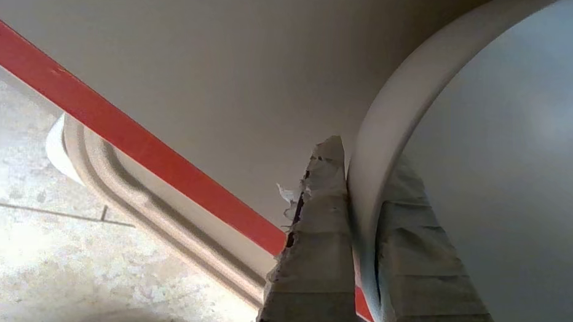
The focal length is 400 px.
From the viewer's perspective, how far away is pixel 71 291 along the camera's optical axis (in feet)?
2.063

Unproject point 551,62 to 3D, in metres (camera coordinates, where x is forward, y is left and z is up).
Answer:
(0.137, -0.096, 0.036)

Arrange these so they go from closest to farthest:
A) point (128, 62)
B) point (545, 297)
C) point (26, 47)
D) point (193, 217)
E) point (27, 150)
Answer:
point (26, 47) → point (128, 62) → point (545, 297) → point (193, 217) → point (27, 150)

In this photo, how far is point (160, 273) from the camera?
26.23 inches

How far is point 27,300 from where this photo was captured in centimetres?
61.2

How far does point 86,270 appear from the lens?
627 mm

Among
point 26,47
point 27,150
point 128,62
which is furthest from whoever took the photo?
point 27,150

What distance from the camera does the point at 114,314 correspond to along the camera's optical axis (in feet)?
2.164

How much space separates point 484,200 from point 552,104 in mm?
47

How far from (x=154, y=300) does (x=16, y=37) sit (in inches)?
25.35

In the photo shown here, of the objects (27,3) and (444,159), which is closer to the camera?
(27,3)

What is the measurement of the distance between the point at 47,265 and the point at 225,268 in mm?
480

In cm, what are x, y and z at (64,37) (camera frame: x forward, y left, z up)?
(11.7, 6.1, 3.4)

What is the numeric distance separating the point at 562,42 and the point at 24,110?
0.601 meters

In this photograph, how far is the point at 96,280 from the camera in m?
0.636

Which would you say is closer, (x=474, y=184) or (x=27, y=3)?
(x=27, y=3)

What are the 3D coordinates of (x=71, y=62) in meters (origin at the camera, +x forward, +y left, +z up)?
(0.117, 0.060, 0.028)

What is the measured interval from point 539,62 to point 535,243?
77mm

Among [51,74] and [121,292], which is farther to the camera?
[121,292]

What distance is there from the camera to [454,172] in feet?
0.533

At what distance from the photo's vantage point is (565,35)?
128 millimetres

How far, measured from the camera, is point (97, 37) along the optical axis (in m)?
0.123
